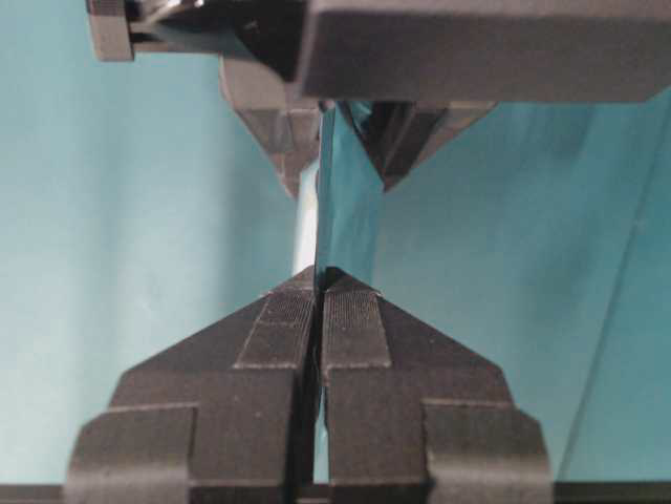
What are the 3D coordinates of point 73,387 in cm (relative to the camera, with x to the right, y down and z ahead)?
(-13.4, 6.6, 35.3)

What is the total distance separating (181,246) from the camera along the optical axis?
31.7 centimetres

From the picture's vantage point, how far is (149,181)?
30.3cm

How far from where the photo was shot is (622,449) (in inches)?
14.41

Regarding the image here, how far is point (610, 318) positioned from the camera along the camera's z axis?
1.085ft

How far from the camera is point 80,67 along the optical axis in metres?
0.282

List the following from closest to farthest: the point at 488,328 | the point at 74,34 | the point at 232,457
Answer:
the point at 232,457 → the point at 74,34 → the point at 488,328

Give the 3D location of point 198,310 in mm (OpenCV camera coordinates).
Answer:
(-65, 24, 332)

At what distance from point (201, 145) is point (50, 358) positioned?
0.141 meters

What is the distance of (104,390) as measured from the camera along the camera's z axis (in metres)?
0.354

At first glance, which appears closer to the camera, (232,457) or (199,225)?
(232,457)

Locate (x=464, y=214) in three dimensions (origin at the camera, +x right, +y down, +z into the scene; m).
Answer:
(0.060, -0.021, 0.308)

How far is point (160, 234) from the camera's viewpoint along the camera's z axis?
31.4cm

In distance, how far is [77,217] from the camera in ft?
1.022

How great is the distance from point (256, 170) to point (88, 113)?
0.245 feet

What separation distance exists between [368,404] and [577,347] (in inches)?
11.15

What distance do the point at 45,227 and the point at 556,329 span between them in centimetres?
24.7

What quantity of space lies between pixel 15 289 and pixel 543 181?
0.827 feet

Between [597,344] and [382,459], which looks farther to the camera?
[597,344]

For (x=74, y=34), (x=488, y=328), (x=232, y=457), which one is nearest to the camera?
(x=232, y=457)

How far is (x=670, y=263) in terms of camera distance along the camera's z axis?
1.041 feet

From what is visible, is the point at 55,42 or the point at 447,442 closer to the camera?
the point at 447,442

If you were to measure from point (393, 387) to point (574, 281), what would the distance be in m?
0.261
